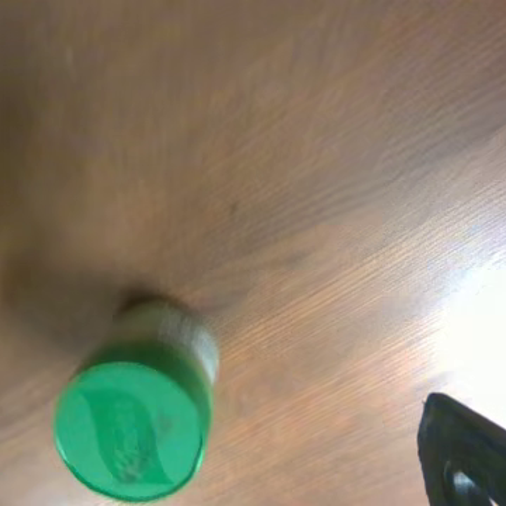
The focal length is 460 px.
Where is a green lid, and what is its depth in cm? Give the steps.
Pixel: (135, 402)
Endpoints: (59, 402), (207, 435)
Span in pixels = sqrt((207 - 59)^2 + (435 - 402)^2) = 152 px
Physical span ≈ 6.4 cm
Depth = focal length * physical span / span in pixels = 460 * 6.4 / 152 = 19.4 cm
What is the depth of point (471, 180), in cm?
23.5
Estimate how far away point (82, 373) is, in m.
0.192
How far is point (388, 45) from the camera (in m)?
0.227
